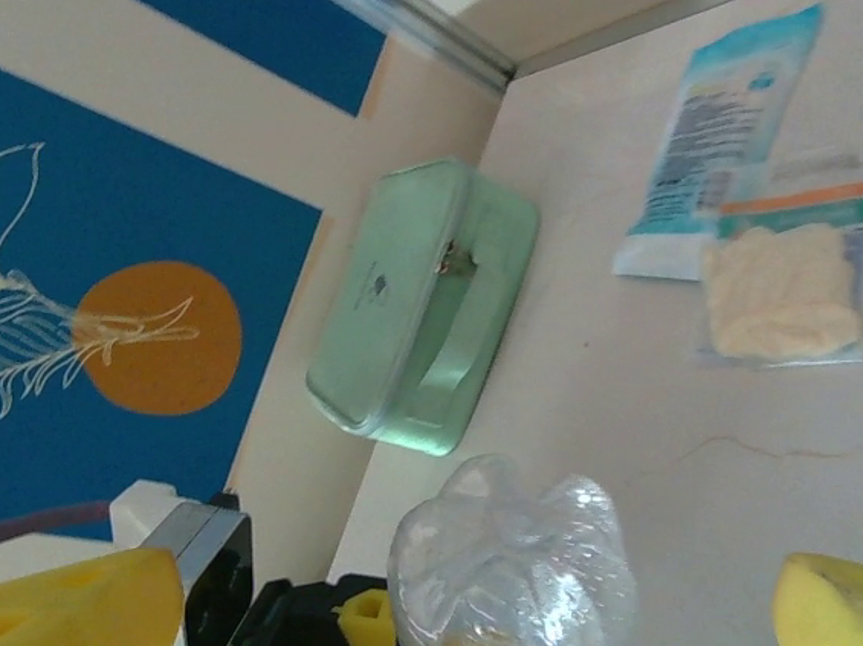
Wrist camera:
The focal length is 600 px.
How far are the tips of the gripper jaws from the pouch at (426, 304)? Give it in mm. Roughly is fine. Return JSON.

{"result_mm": 399}

